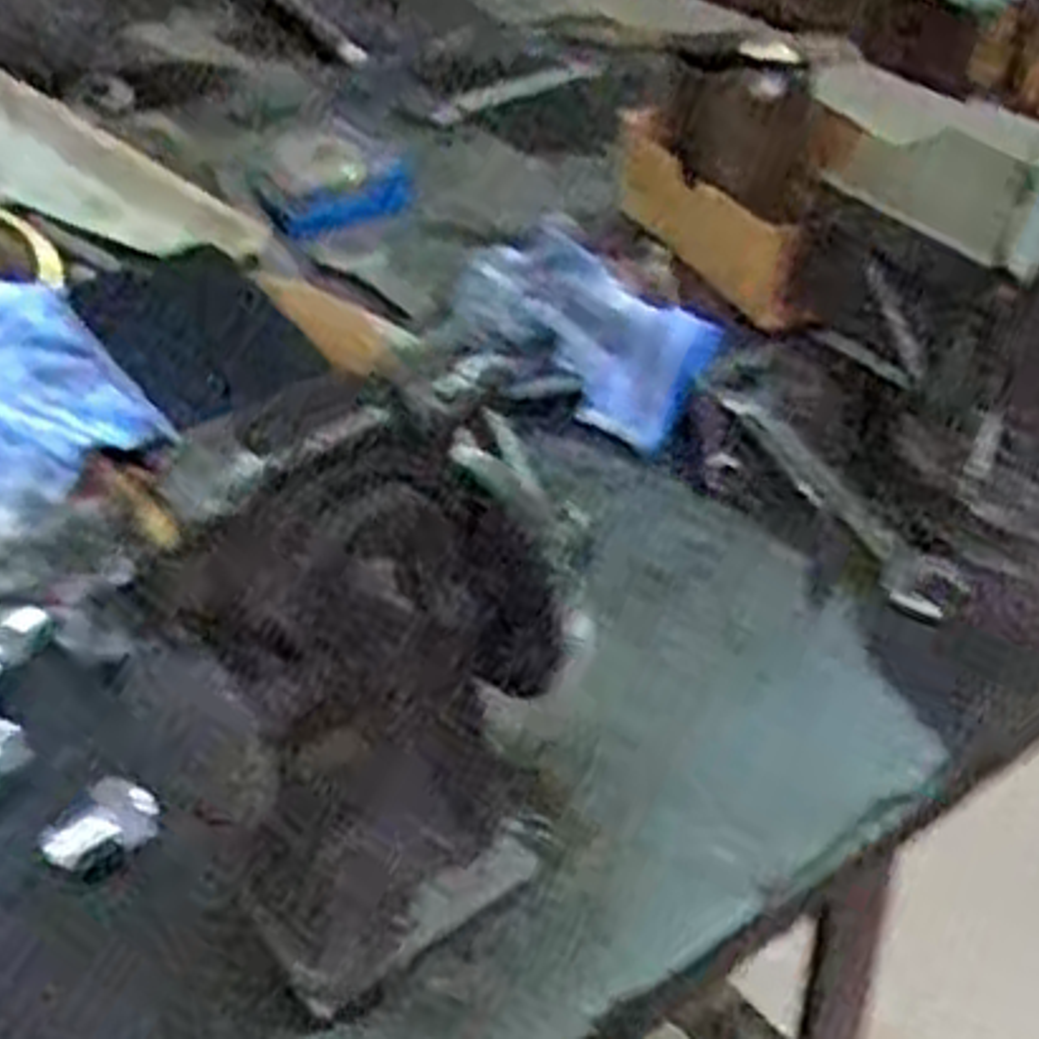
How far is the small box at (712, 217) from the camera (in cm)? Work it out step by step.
Endpoints: (626, 112), (795, 323)
True size: about 14.1 cm
Size in the image = sqrt((795 - 626)^2 + (323 - 112)^2) = 270 px
Focal length: about 1550 px
Depth = focal length * true size / size in the image = 1550 * 14.1 / 270 = 80.9 cm
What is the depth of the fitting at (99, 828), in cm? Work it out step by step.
Endpoints: (58, 870), (145, 788)
True size: about 3.7 cm
Size in the image = sqrt((145 - 58)^2 + (870 - 788)^2) = 120 px
Depth = focal length * true size / size in the image = 1550 * 3.7 / 120 = 47.8 cm
